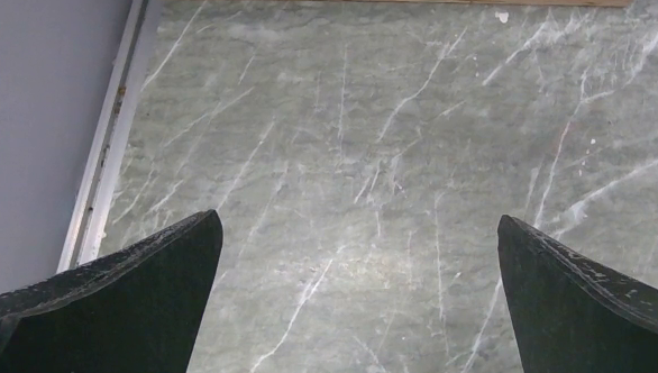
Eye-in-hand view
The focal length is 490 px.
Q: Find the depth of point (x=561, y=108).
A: 38.8 cm
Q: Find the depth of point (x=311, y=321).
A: 38.6 cm
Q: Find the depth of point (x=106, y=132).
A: 48.0 cm
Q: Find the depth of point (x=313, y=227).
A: 40.3 cm
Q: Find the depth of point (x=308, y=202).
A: 40.9 cm
